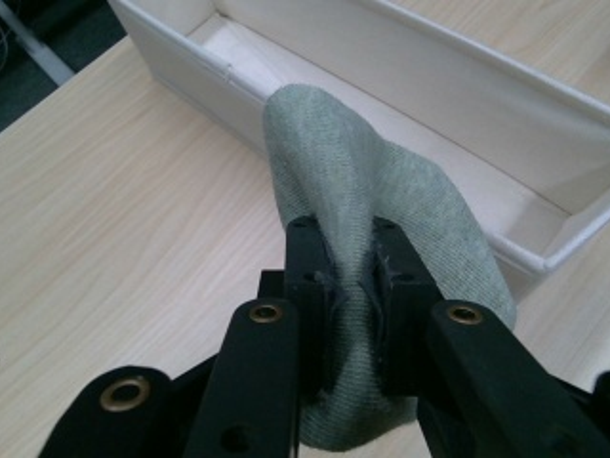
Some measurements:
the depth at the long white fabric bin at <511, 123>? Tell me briefly.
Answer:
26.4 centimetres or so.
Which is at less depth: the knit sock at <359, 180> or the spot at <441, 298>? Tell me briefly.
Answer:
The spot at <441, 298> is nearer the lens.
Camera distance of the spot at <408, 184>? Tell me briefly.
Answer:
I'd estimate 14.6 centimetres.
How far back from the lens is the spot at <546, 264>? Tell me briefly.
Answer:
Roughly 17.9 centimetres from the viewpoint.
From where this photo was taken, how far away is the spot at <330, 313>? Tell me briefly.
Answer:
I'd say 8.7 centimetres.
What distance separates the spot at <376, 262> from the camera? Tell me briefly.
Answer:
Around 9.3 centimetres.
What's the distance to the spot at <450, 208> from the camera position? Tell me briefly.
Answer:
Roughly 13.5 centimetres.
distance camera the spot at <475, 73>
Tell me briefly.
Answer:
It's about 25.7 centimetres away.
